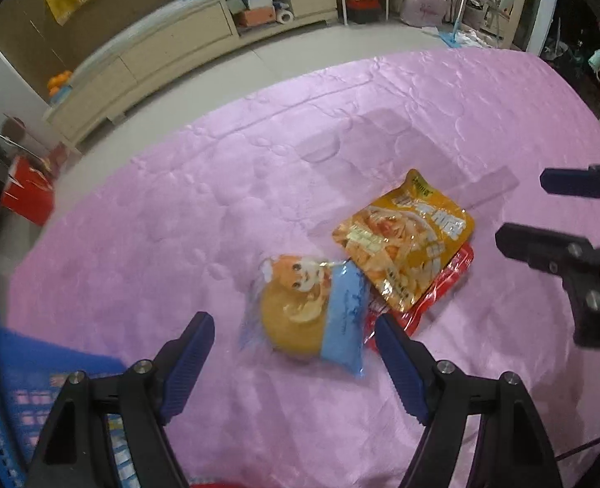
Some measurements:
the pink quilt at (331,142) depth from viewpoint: 18.6 cm
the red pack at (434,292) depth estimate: 12.6 cm
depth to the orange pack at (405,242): 13.3 cm
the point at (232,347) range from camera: 14.5 cm
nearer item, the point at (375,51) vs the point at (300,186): the point at (300,186)
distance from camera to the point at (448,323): 13.0 cm
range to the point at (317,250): 15.9 cm
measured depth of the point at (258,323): 14.8 cm
